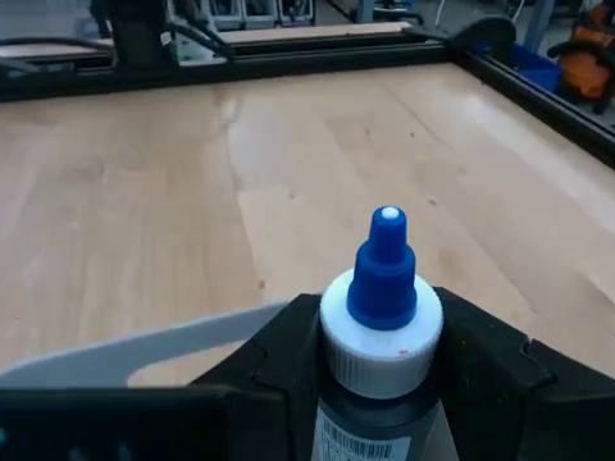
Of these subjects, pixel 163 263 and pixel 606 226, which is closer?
pixel 163 263

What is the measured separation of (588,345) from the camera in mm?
203

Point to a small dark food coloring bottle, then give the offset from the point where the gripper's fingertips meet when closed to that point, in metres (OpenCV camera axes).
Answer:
(381, 319), offset (-0.003, -0.001, -0.025)

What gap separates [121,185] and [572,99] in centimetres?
272.8

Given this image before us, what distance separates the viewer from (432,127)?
0.380 meters

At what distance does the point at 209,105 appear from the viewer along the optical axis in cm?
41.4

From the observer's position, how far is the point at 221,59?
45.3 centimetres

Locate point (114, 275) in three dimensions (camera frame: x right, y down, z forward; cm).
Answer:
(-11.0, 2.6, 24.5)

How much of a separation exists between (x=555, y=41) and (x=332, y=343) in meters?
3.389

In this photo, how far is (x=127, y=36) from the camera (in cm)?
42.0

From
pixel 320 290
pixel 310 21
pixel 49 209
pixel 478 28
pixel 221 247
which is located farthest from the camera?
pixel 310 21

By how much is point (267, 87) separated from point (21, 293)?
0.997 ft

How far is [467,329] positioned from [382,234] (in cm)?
2.5

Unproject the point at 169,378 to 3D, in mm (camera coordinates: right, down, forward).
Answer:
(-63, 68, 196)

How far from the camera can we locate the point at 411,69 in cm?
49.2

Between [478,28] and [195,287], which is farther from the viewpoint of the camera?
[478,28]

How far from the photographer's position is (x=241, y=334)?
8.20 inches

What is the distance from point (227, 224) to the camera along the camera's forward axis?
0.279 m
